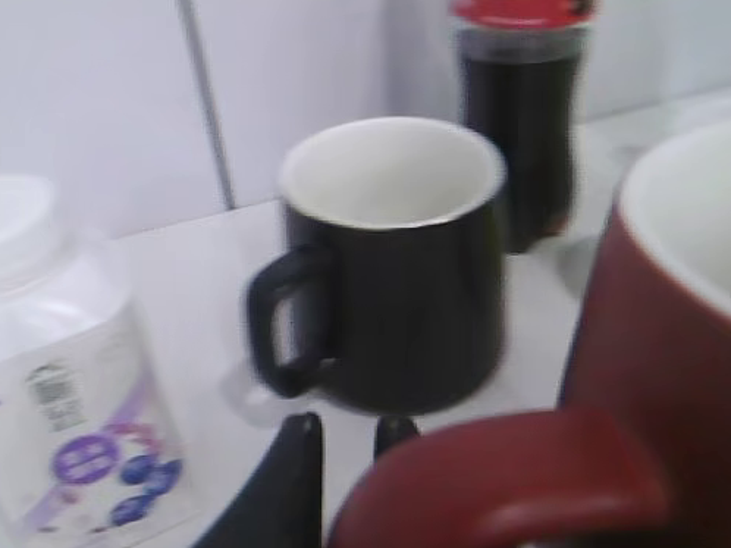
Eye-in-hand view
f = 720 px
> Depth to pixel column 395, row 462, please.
3.0 inches
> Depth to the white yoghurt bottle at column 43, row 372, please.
7.4 inches
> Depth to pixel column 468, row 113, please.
13.2 inches
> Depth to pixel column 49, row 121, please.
13.7 inches
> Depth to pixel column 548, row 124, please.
12.8 inches
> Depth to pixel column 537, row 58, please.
11.9 inches
